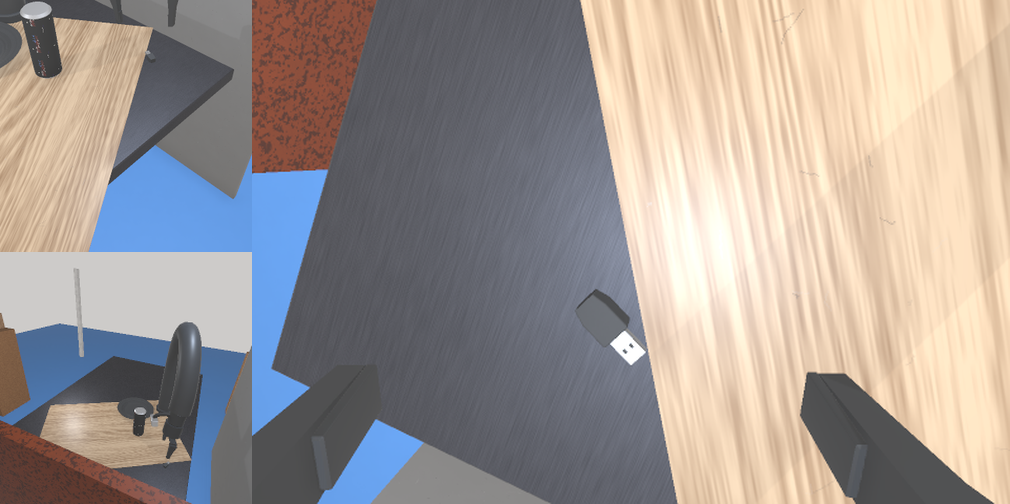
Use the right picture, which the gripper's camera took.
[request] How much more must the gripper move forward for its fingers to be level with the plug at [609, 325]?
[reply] 72mm
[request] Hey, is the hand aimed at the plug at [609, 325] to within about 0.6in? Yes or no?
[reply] No
